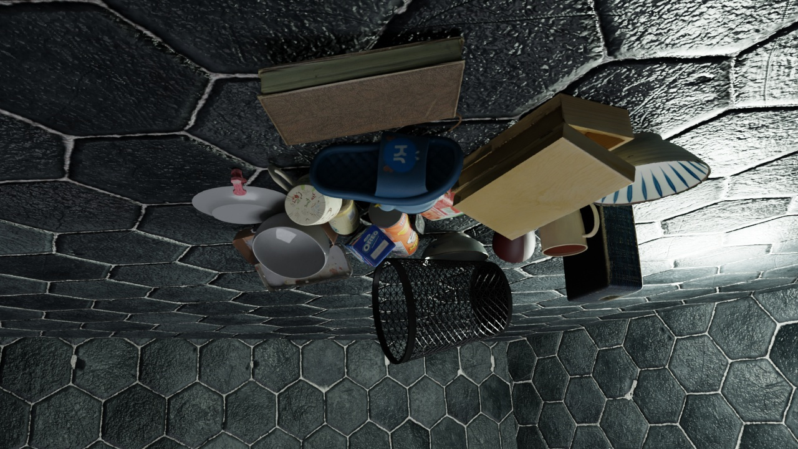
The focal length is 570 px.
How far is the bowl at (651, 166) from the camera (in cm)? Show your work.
Opposite edges: (596, 200), (700, 183)
Real span across the view: about 15.5 cm
Span in pixels = sqrt((700 - 596)^2 + (200 - 183)^2) = 105 px
Depth = focal length * real span / span in pixels = 570 * 15.5 / 105 = 84.1 cm
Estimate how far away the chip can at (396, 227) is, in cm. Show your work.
Opposite edges: (371, 204), (411, 255)
Real span across the view: about 12.3 cm
Span in pixels = sqrt((411 - 371)^2 + (255 - 204)^2) = 65 px
Depth = focal length * real span / span in pixels = 570 * 12.3 / 65 = 107.9 cm
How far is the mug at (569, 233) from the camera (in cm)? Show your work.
Opposite edges: (541, 249), (600, 221)
Real span across the view: about 11.8 cm
Span in pixels = sqrt((600 - 541)^2 + (249 - 221)^2) = 65 px
Depth = focal length * real span / span in pixels = 570 * 11.8 / 65 = 103.5 cm
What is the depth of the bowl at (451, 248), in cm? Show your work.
Opposite edges: (422, 252), (488, 255)
Real span across the view: about 14.5 cm
Span in pixels = sqrt((488 - 422)^2 + (255 - 252)^2) = 66 px
Depth = focal length * real span / span in pixels = 570 * 14.5 / 66 = 125.2 cm
